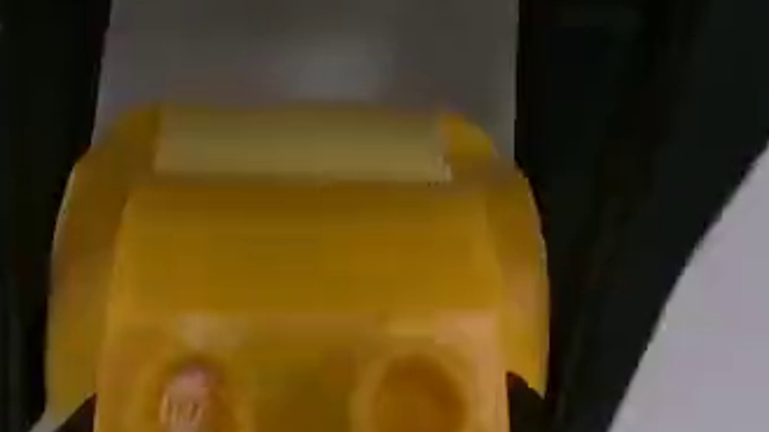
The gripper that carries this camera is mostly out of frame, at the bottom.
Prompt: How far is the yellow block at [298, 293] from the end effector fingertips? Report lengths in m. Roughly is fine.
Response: 0.03 m

